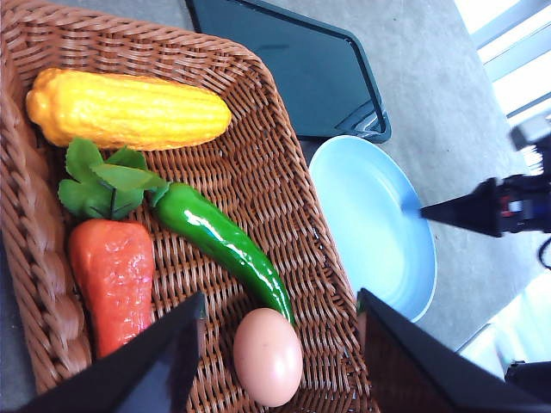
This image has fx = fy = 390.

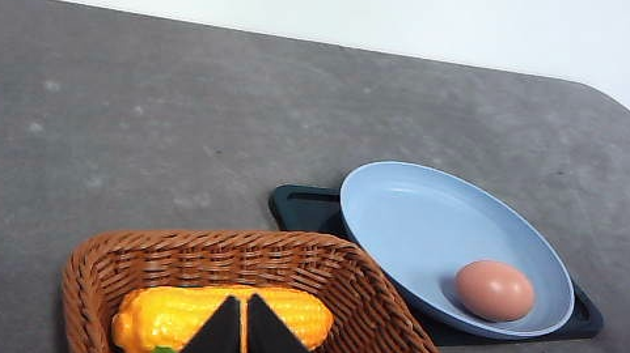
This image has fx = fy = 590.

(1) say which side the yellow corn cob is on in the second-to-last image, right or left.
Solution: left
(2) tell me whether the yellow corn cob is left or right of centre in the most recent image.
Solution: left
